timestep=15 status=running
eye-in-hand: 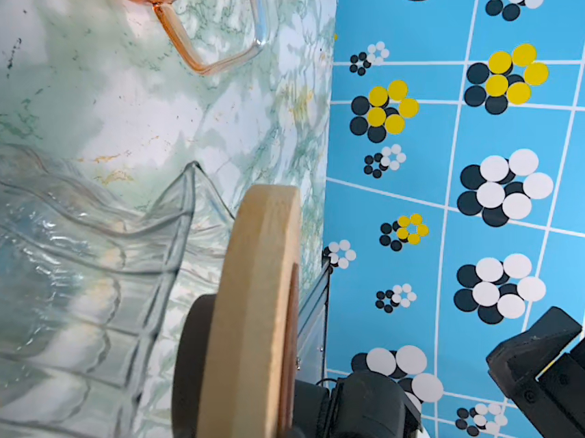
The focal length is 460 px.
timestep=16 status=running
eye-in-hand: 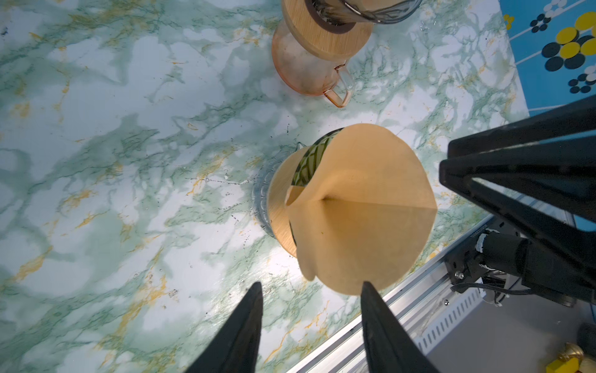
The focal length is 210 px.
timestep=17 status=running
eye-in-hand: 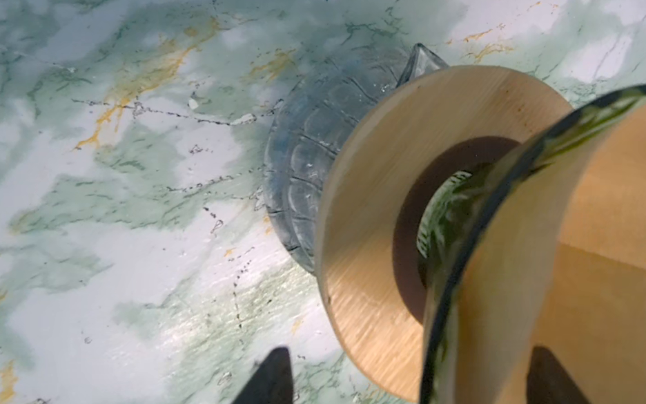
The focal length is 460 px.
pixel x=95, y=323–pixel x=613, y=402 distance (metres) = 0.207
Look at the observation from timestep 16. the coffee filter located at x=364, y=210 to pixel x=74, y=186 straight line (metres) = 0.291
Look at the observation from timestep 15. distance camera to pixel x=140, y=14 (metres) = 0.222
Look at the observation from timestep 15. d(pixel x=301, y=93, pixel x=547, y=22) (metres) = 0.353
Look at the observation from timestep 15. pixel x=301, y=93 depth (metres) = 0.523
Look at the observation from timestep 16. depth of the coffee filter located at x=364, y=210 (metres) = 0.171
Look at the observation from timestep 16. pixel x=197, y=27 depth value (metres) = 0.257
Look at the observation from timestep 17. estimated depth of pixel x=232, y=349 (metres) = 0.254
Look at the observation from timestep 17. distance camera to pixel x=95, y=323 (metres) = 0.237
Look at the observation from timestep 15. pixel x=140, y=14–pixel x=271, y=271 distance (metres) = 0.186
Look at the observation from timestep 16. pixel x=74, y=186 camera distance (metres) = 0.215
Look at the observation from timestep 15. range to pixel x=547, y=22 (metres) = 0.633
